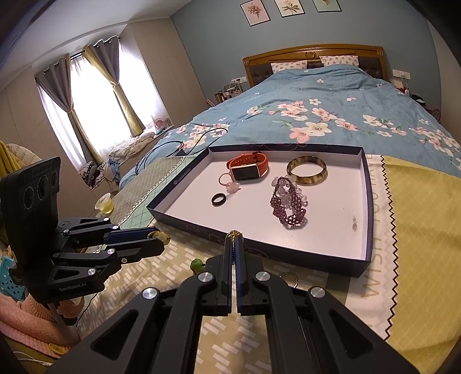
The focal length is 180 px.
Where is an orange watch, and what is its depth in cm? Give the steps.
Pixel: (245, 167)
Endpoints: (229, 170), (268, 162)
Apparent size = √((268 − 229)² + (170 − 162)²) = 40 px
True size ≈ 6.2 cm
Depth = focal length × true size ÷ apparent size = 180 × 6.2 ÷ 40 = 27.9 cm
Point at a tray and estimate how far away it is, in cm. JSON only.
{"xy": [332, 244], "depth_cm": 15.5}
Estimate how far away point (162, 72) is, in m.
1.92
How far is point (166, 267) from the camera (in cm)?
20.2
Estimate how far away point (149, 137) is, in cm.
208.9
